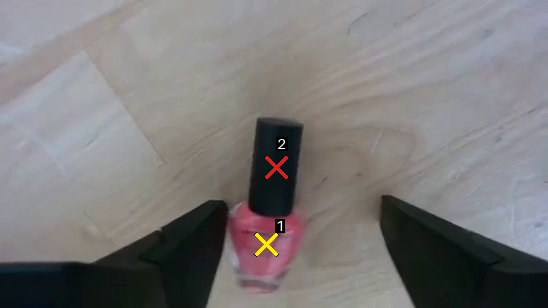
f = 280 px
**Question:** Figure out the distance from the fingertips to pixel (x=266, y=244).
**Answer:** approx. 26 millimetres

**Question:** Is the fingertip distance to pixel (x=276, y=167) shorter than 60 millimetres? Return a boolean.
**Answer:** true

